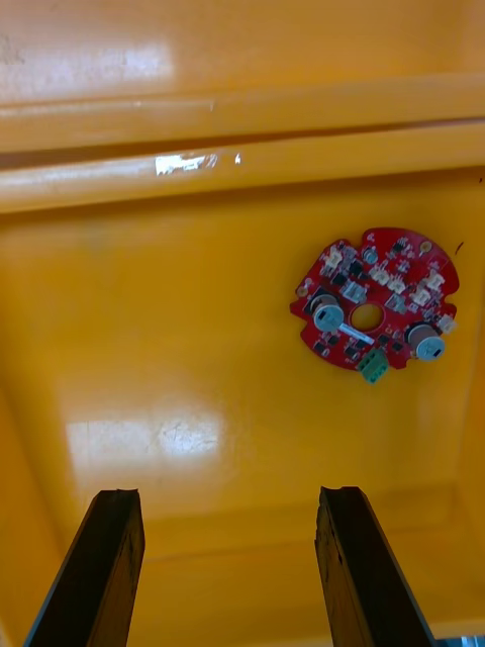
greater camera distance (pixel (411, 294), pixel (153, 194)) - pixel (411, 294)
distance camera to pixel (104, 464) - 0.267 metres
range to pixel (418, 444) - 0.276 metres
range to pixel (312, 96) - 0.139 metres
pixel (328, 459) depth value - 0.276 metres
